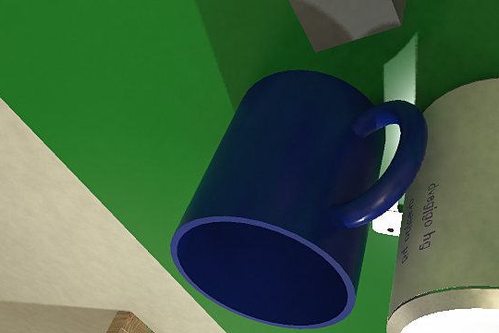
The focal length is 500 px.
what sideways move puts the gripper in line with the can @ (475, 215)? Right by 7.1 centimetres
On which side, left or right, of the fingers is the mug @ (297, 193)? Right
Quick check: fingertips to the can @ (475, 215), along the approach axis, how far? 6.7 centimetres
Camera distance of the key @ (389, 221)? 29.3 centimetres
